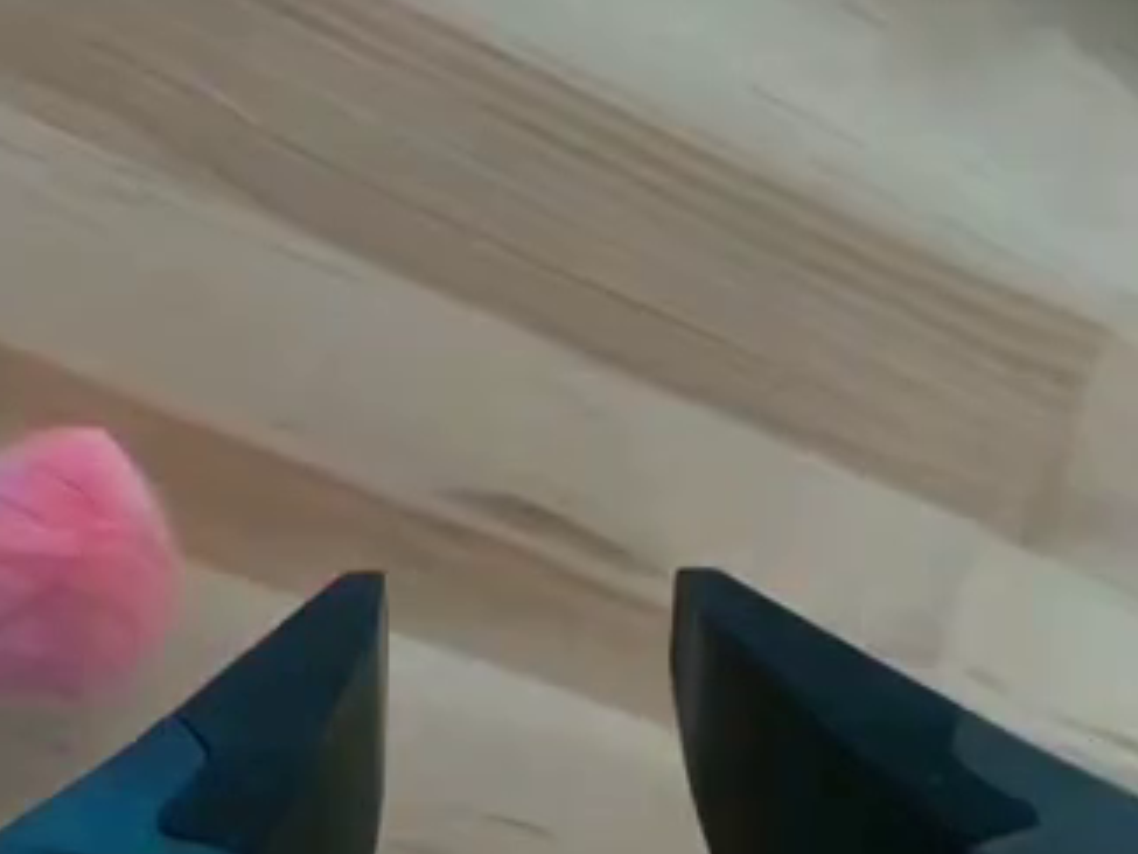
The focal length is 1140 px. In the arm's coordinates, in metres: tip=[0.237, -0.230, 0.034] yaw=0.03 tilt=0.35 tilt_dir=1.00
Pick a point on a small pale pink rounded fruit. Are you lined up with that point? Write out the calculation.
Small pale pink rounded fruit: pixel (47, 547)
Going straight down, the gripper lands at: (446, 536)
Offset right in the picture ≈ -0.048 m
Offset up in the picture ≈ 0.005 m
Picture right, in the arm's axes = (cos(yaw), sin(yaw)) = (cos(0.03), sin(0.03)) = (1.000, 0.030)
Picture up, in the arm's axes = (-sin(yaw), cos(yaw)) = (-0.030, 1.000)
Move = offset right × picture right + offset up × picture up = -0.048 × (1.000, 0.030) + 0.005 × (-0.030, 1.000) = (-0.048, 0.004) m
Target = tip + move = (0.237, -0.230) + (-0.048, 0.004) = (0.189, -0.226) m
Distance to move = √((-0.048)² + 0.004²) = 0.048 m
Lined up (within 0.02 m)? 0.048 ≥ 0.02, so no
